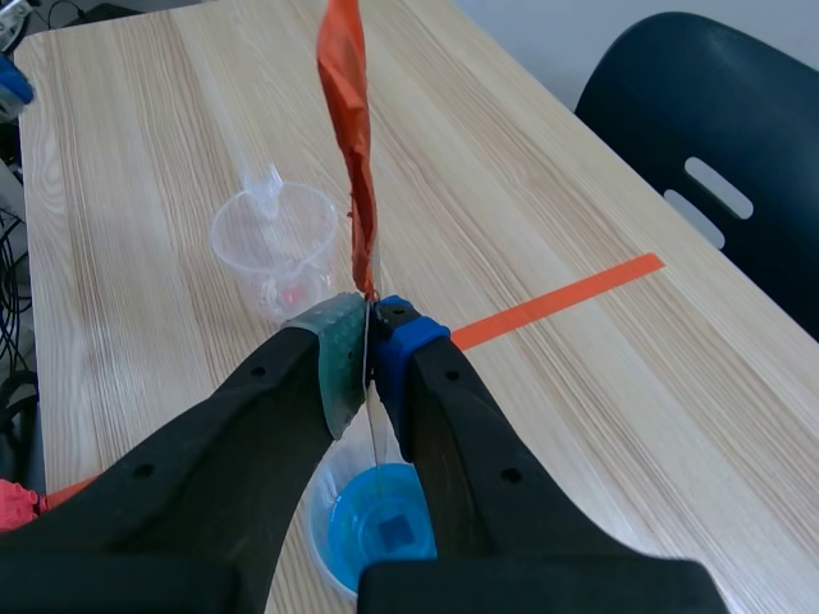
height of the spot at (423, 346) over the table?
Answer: ~0.27 m.
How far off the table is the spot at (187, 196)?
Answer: ~0.00 m.
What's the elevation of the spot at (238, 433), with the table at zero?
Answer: ~0.29 m.
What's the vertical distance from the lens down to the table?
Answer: ~0.36 m.
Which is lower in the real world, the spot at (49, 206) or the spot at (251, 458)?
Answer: The spot at (49, 206).
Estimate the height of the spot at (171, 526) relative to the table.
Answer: ~0.29 m.
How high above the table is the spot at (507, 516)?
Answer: ~0.30 m.
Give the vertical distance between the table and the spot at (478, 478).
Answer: ~0.29 m.
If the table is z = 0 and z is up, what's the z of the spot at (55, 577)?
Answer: ~0.31 m.
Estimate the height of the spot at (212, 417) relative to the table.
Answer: ~0.29 m.
